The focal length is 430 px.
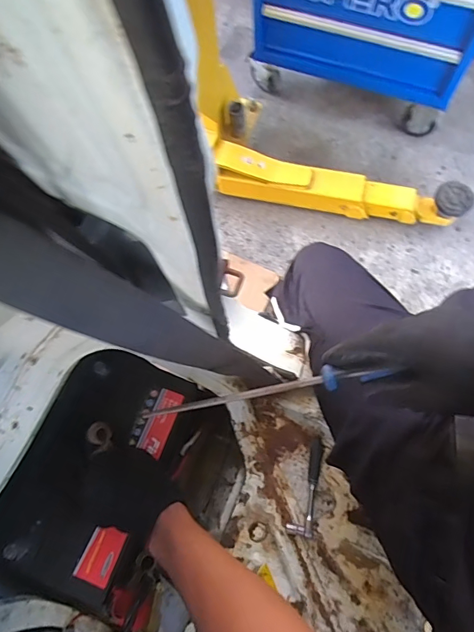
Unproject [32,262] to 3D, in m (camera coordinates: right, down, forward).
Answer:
(-0.117, -0.030, 0.244)

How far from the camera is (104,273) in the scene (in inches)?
11.37

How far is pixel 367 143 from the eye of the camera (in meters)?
1.50

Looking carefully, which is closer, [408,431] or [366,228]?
[408,431]

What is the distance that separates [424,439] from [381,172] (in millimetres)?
1260

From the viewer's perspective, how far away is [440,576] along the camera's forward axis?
39.7 centimetres

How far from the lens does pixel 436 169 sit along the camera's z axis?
1.47 m

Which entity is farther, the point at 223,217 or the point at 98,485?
the point at 223,217

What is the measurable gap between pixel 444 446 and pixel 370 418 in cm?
7.8

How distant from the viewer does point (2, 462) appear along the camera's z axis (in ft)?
1.57

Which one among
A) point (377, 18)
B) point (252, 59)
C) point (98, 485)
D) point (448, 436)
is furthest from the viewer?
point (252, 59)

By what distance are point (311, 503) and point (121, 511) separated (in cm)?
25.9

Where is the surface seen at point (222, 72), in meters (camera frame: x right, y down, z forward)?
(-0.045, -0.781, 1.365)

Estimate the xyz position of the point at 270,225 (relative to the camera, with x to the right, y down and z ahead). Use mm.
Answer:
(116, -309, 1456)

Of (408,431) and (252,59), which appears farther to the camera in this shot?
(252,59)

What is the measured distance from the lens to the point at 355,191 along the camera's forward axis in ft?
4.39

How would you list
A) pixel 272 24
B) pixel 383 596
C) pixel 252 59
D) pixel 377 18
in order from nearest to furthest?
1. pixel 383 596
2. pixel 377 18
3. pixel 272 24
4. pixel 252 59

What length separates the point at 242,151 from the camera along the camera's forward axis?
132.6 centimetres

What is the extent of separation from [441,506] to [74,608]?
1.565ft

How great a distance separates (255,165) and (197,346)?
106.4 cm

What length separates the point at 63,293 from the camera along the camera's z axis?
264mm

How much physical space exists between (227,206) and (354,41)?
2.009 feet

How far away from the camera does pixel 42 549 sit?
539 mm
